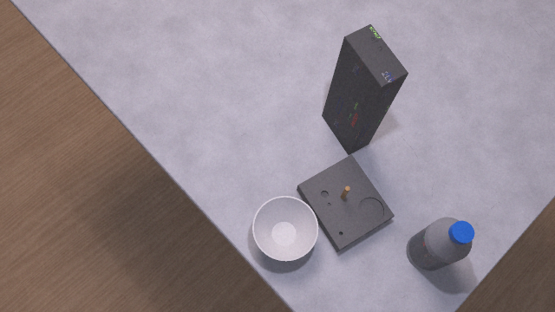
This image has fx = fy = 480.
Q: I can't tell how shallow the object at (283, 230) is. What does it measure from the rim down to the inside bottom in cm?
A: 4
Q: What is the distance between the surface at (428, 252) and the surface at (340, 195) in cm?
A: 16
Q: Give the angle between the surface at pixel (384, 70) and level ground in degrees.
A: 0
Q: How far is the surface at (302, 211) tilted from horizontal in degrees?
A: 58
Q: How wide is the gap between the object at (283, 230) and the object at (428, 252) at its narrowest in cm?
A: 15
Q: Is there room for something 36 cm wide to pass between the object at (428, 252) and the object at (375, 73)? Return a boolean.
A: False
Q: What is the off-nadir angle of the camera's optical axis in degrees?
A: 22
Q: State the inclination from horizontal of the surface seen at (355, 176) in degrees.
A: 0
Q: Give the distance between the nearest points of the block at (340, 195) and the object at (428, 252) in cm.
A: 4
